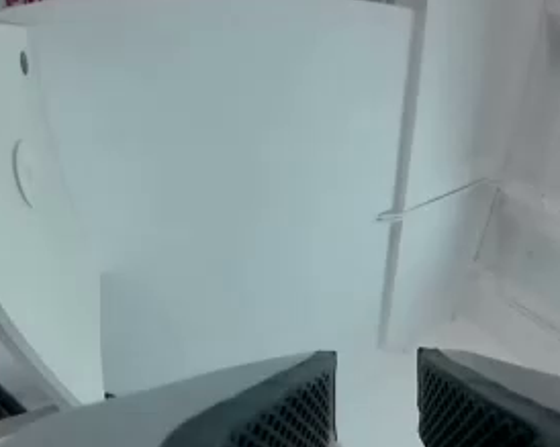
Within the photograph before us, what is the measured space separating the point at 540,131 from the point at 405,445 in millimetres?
2779

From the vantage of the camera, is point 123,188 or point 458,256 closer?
point 123,188

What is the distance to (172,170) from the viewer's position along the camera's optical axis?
124.5 cm

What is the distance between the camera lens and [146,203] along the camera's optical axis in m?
1.264

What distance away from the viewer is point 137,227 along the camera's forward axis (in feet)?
4.253

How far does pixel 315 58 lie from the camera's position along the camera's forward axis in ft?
4.001

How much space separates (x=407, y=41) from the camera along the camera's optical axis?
51.90 inches

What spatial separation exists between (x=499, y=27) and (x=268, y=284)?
2144 millimetres

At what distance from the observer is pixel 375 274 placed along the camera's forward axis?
2.064 m

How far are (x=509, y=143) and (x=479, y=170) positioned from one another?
1.432ft

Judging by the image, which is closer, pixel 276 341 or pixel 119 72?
pixel 119 72

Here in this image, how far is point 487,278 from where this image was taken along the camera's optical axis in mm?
2498

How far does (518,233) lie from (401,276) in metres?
1.220

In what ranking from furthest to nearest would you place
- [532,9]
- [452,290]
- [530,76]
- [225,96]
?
[452,290]
[530,76]
[532,9]
[225,96]

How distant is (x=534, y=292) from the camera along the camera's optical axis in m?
2.154

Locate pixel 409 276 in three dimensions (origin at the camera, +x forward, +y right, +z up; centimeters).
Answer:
(215.0, 94.1, -41.6)

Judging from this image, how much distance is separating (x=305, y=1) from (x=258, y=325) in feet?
5.453

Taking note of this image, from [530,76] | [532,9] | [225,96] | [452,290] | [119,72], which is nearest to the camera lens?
[119,72]

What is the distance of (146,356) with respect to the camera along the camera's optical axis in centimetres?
159.7

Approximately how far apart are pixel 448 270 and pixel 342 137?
1681 mm

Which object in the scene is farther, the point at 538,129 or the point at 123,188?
the point at 538,129

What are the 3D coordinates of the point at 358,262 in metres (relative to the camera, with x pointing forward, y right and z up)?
(1.930, 0.489, -0.255)

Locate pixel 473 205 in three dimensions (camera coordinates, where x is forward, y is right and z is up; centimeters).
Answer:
(210.1, 150.1, 12.9)
